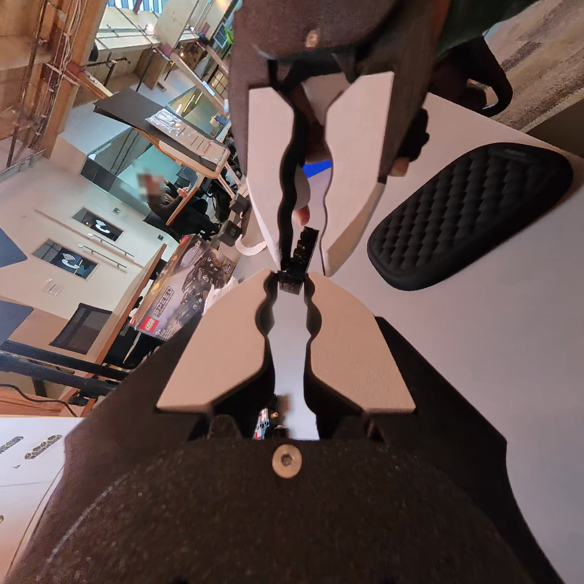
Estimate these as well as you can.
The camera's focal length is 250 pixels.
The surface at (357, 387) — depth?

68 millimeters

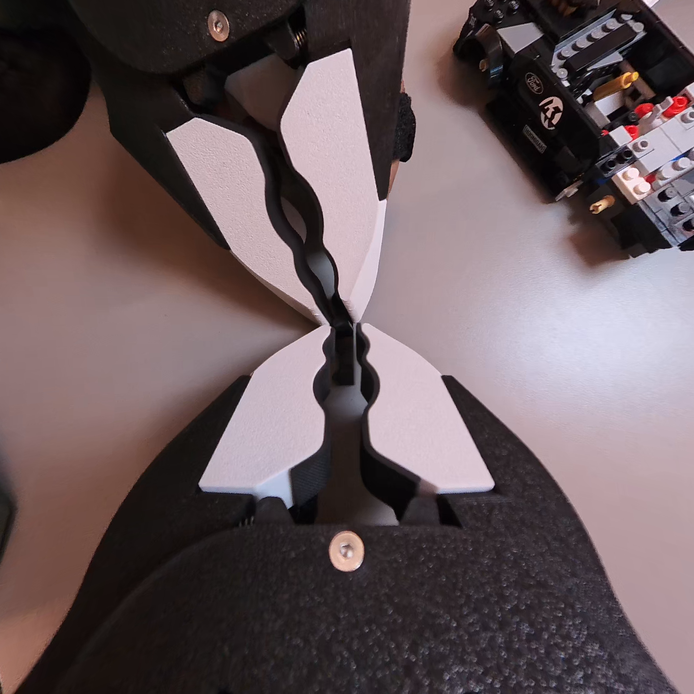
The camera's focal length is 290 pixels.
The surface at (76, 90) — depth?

181 millimeters

